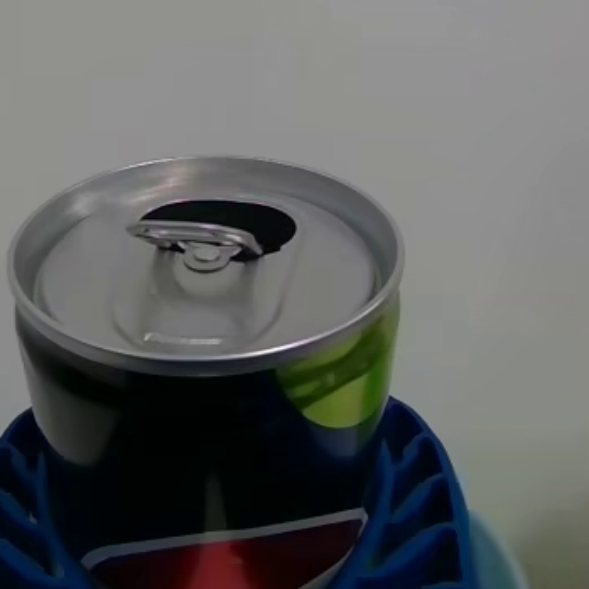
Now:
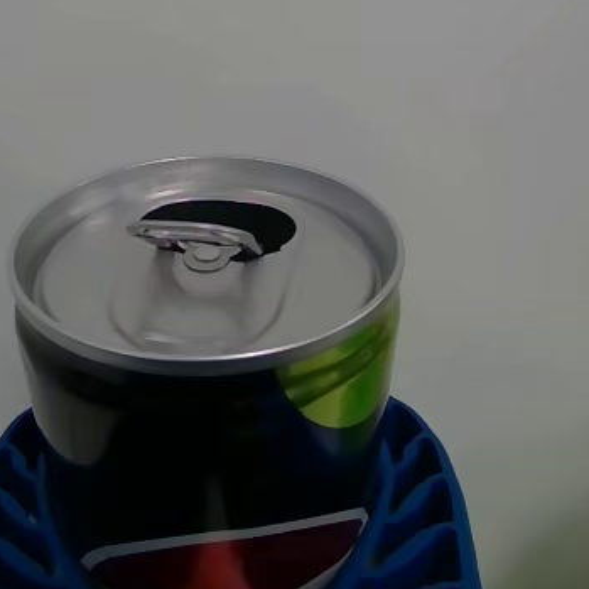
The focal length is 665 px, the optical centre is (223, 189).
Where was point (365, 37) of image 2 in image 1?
[437, 158]
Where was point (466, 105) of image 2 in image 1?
[489, 202]
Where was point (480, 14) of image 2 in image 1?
[499, 152]
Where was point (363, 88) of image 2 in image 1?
[434, 185]
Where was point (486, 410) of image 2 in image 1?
[494, 412]
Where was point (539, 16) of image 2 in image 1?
[532, 156]
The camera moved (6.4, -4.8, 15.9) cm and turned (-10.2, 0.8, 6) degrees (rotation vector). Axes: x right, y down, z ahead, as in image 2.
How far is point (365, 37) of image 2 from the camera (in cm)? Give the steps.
Match in image 1: (437, 158)
Lens distortion: small
With the camera's turn undone = (437, 158) rotated by (10.2, -0.8, -6) degrees = (422, 15)
Disparity in x = 422 - 365 = 57 px
Pixels from centre = 422 - 223 = 199 px
Depth = (focal length · move right - pixels from centre · move ahead) / disparity = (665 · 6.4 - 199 · 15.9) / 57 = (4256 - 3164.1) / 57 = 1091.9 / 57 = 19.2 cm
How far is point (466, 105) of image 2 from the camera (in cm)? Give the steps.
Match in image 1: (489, 202)
Lens distortion: small
With the camera's turn undone = (489, 202) rotated by (10.2, -0.8, -6) degrees = (476, 55)
Disparity in y = 55 - 105 = -50 px
Pixels from centre = 55 - 189 = -134 px
Depth = (focal length · move down - pixels from centre · move ahead) / disparity = (665 · (-4.8) - (-134) · 15.9) / (-50) = (-3192 - (-2130.6)) / (-50) = -1061.4 / (-50) = 21.2 cm
